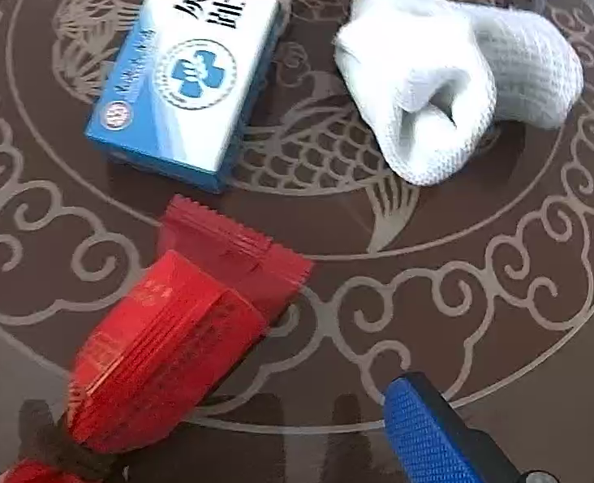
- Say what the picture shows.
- The picture shows a few small items, including a shiny red packet and a blue-and-white box, on a brown surface decorated with swirls and a fish design.
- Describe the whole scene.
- A dark brown surface with pale scrollwork and a scaly fish pattern holds a blue-and-white box at the top, a folded white knitted item at the upper right and a red sealed packet at the lower left. A dark band is wrapped around the lower end of the red packet. A blue textured piece with a black part, probably a gripper finger, comes in from the bottom right.
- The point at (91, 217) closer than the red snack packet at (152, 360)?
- no
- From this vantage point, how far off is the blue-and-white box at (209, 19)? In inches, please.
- 5.6 inches
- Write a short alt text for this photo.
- A red packet, a blue-and-white box and a bundle of white knitted fabric sit on a dark brown patterned surface.
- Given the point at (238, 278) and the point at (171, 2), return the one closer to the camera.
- the point at (238, 278)
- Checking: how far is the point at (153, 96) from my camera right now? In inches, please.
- 5.4 inches
